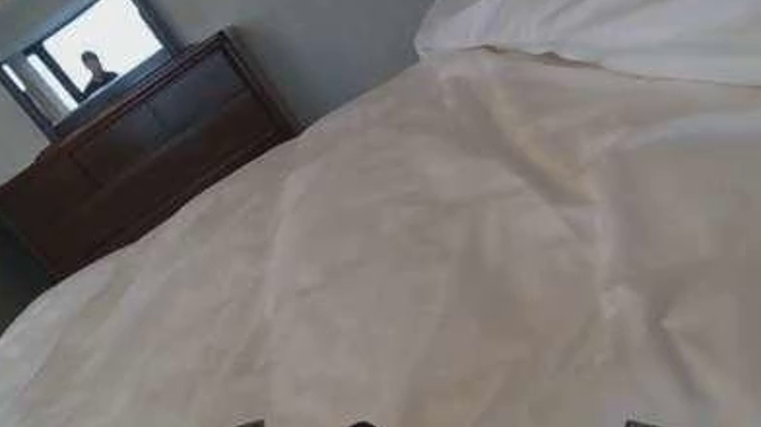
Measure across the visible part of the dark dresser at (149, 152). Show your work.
Physical size: about 115.1 cm
Endpoints: (20, 239), (260, 79)
Size in pixels = sqrt((260 - 20)^2 + (239 - 79)^2) = 288 px
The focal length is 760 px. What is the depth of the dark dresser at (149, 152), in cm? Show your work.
Depth = focal length * physical size / size in pixels = 760 * 115.1 / 288 = 303.7 cm
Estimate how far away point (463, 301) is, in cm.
51.9
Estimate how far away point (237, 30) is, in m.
3.312
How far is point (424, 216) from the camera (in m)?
0.674
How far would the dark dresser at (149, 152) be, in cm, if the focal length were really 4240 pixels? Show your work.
Depth = focal length * physical size / size in pixels = 4240 * 115.1 / 288 = 1694.5 cm
